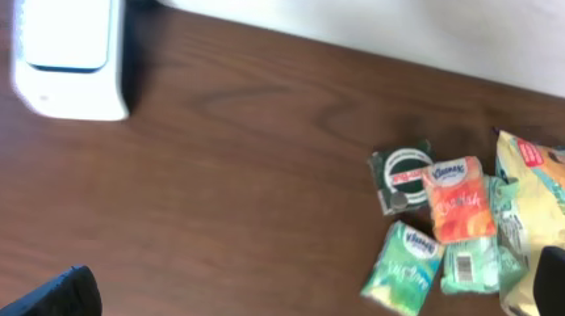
teleop check: sideways distance from claw to the orange packet seen at 451,178? -> 0.132 meters right
Along the gripper's forward direction, how far do the fingertips have left to the teal packet seen at 407,264? -> 0.238 meters
How far forward, along the gripper's axis, is the orange packet seen at 451,178 from the tips of the jaws? -> 0.272 meters
Where is the yellow snack bag seen at 551,217 left-right relative to the gripper fingers, and how far? -> 0.226 meters right
Robot self-check: advance 0.14 meters in gripper direction; still short of the yellow snack bag seen at 551,217? True or false? -> True
Estimate the left/right move needed to align the gripper with the teal packet seen at 407,264. -> 0.092 meters right
